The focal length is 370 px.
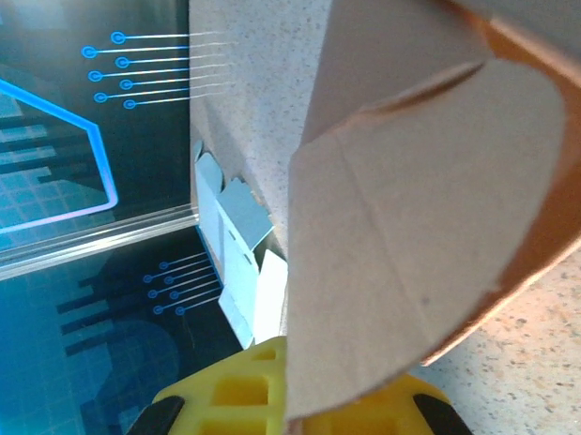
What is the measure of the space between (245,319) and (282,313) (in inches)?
4.43

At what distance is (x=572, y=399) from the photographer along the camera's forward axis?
15.5cm

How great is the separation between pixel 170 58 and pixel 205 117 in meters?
0.107

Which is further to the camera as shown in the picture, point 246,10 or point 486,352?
point 246,10

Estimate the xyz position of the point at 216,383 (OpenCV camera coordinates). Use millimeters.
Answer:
(-14, 31, 68)

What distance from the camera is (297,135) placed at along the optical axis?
30.5 cm

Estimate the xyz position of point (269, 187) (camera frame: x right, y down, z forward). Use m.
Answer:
(-0.022, -0.032, 0.386)

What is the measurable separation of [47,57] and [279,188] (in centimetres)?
36.3

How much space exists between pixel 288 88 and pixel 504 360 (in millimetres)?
238

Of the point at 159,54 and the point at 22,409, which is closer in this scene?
the point at 159,54

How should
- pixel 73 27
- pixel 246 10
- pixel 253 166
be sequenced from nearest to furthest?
pixel 246 10
pixel 253 166
pixel 73 27

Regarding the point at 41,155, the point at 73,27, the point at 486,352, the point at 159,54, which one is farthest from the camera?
the point at 41,155

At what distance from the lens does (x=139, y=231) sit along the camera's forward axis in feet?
2.602

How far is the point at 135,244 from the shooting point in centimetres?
80.4

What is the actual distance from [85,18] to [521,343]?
0.553 m

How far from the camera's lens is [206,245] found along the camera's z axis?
759 millimetres

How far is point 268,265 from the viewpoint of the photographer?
1.368ft

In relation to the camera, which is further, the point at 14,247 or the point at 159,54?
the point at 14,247

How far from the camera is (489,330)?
0.184 metres

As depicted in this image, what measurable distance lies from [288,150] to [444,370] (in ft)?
0.685

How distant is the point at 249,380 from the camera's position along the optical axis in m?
0.071

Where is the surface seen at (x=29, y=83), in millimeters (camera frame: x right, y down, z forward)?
(-346, -177, 485)

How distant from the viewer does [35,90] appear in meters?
0.495
